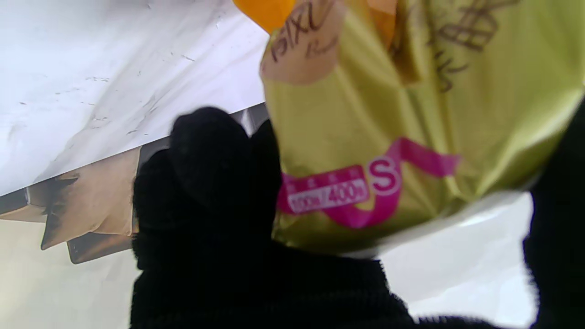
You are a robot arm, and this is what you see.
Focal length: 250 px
Question: Tell me the distance from the viewpoint to the point at x=91, y=257. [cm]
Answer: Approx. 44.1 cm.

Question: Out of the point at x=184, y=103 and the point at x=85, y=23, which is closer in?
Answer: The point at x=85, y=23.

Question: What distance is there between the point at x=80, y=182 and the point at x=305, y=208? [cm]
Answer: Approx. 55.9 cm.

Question: Depth reading at the point at x=305, y=208? [cm]
Answer: Approx. 6.7 cm.

Question: Please estimate how far the point at x=564, y=167 lies from the point at x=184, y=103. [cm]
Answer: Approx. 34.9 cm.

Question: Let me know the depth of the point at x=85, y=250. [cm]
Answer: Approx. 44.3 cm.

Question: I'd like the distance from the camera to the point at x=564, y=167. [cm]
Answer: Approx. 5.8 cm.

Question: Quick sanity check: the point at x=80, y=182 more than 30 cm out from the camera? Return a boolean.
Answer: True

